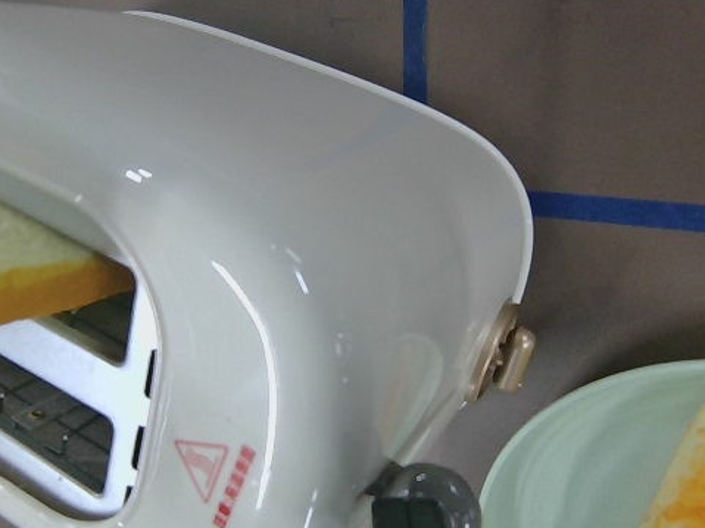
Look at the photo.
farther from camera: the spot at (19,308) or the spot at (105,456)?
The spot at (105,456)

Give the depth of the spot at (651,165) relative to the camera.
About 244 mm

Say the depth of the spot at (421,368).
About 169 mm

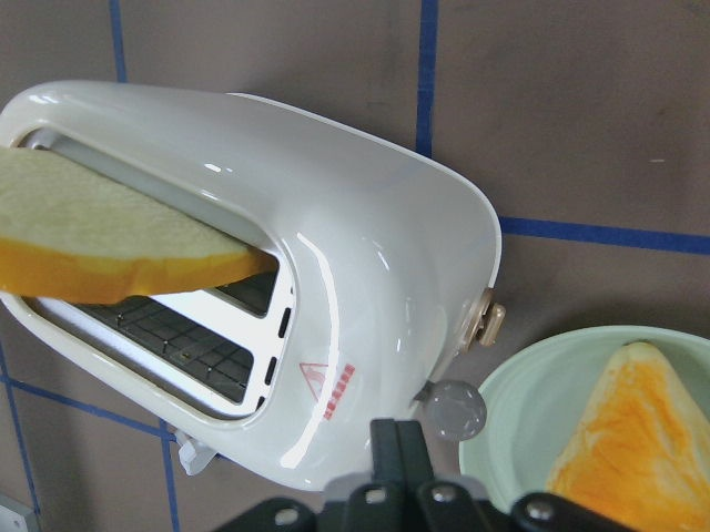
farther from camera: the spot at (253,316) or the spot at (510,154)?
The spot at (510,154)

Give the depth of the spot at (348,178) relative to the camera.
About 191 mm

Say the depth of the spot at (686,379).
About 283 mm

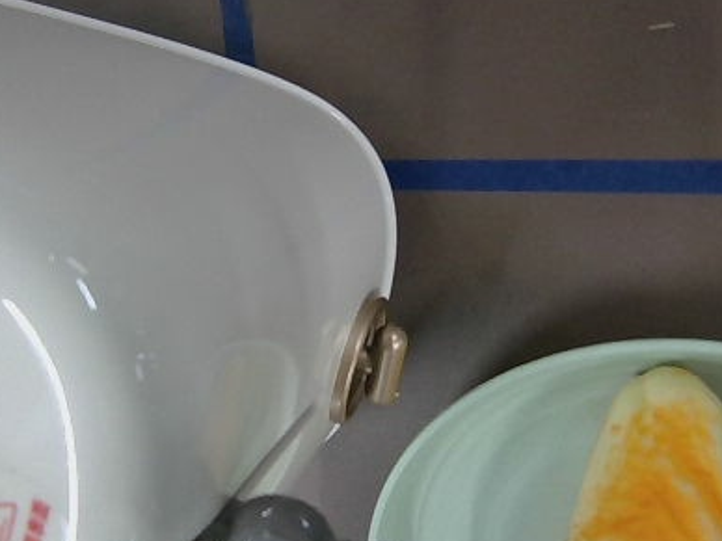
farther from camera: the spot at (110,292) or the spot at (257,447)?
The spot at (257,447)

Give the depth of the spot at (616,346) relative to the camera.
About 255 mm

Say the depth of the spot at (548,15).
About 252 mm

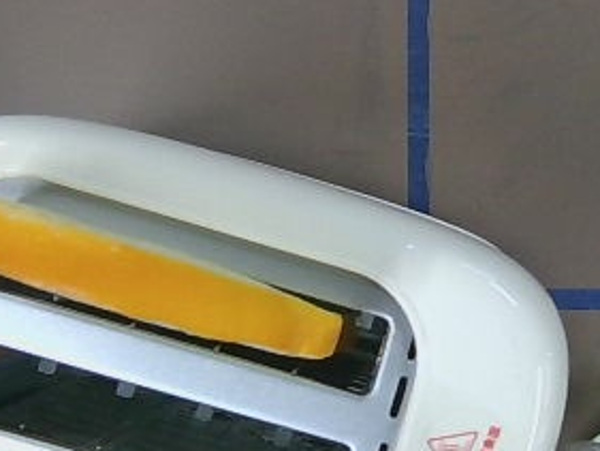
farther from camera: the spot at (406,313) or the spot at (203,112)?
The spot at (203,112)

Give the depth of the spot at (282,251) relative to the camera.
About 310 mm

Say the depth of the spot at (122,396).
About 382 mm

